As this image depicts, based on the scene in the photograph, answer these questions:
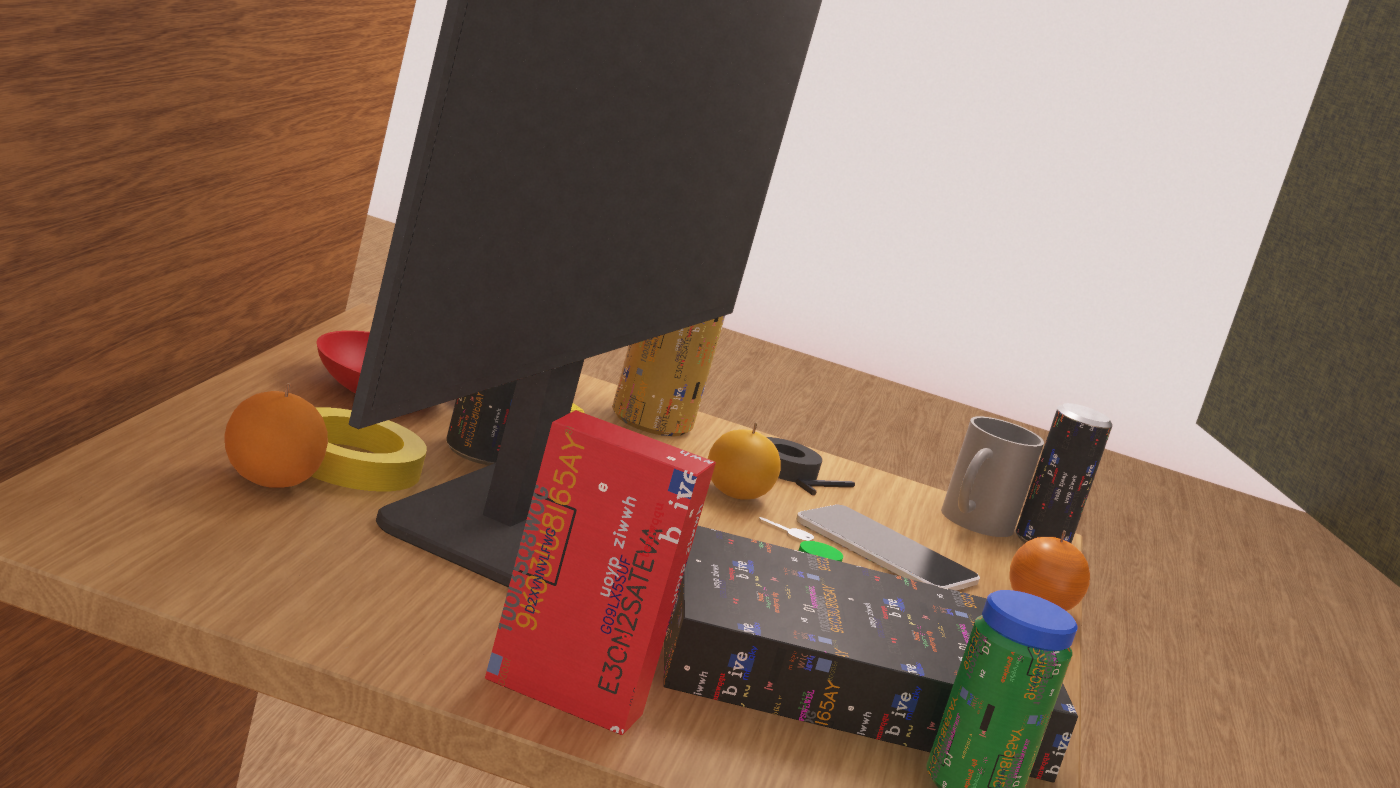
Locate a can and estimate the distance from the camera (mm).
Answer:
(1064, 473), 1776 mm

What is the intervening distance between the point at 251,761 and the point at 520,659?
1794 mm

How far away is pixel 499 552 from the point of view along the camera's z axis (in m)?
1.411

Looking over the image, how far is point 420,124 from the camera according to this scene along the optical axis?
1125 millimetres

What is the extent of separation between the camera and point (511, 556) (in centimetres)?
141.0

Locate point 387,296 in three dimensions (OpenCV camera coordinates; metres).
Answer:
(-0.187, -0.058, 1.152)

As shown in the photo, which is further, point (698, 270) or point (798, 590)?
point (698, 270)

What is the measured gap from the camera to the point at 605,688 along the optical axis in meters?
1.205

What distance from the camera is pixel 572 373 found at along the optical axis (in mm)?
1469

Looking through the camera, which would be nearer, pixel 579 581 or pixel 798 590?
pixel 579 581

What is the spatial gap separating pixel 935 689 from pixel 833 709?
0.070 m

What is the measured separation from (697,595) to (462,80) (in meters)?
0.397

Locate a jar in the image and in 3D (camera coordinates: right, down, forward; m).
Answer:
[1003,693], at (0.192, 0.190, 1.219)

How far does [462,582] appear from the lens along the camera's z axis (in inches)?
53.81

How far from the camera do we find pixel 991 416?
6.074 metres

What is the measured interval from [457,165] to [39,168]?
308 millimetres

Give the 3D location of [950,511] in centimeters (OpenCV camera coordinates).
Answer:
(23.6, 11.1, 181.2)

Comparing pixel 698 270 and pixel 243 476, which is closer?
pixel 243 476

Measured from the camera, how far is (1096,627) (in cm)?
446.5
